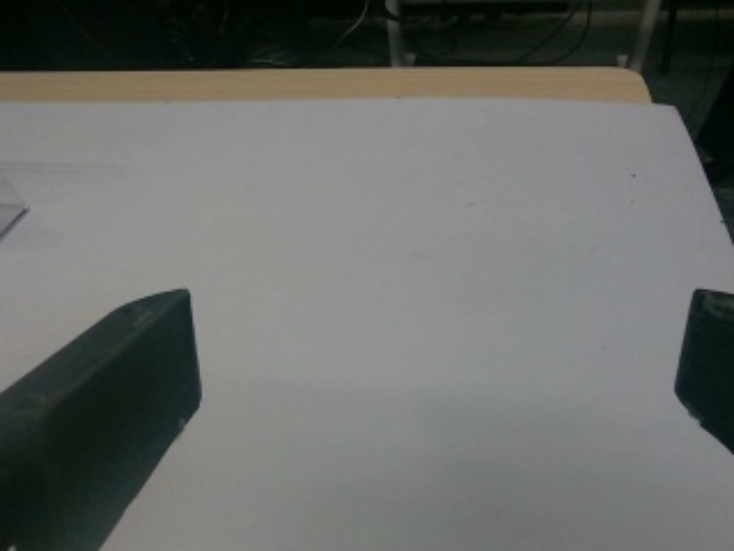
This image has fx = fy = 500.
Operator: At what distance from the camera does the spot at (168,184) appear in inches? Answer in JSON.
Robot: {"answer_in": 13.7}
Operator: I want to know how far the spot at (352,306) is from the camera. In inches, please. Answer in JSON.
Robot: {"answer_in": 10.1}
Operator: What depth would a depth sensor at the camera report for the spot at (143,226) in inches? Answer in JSON.
Robot: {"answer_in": 12.7}
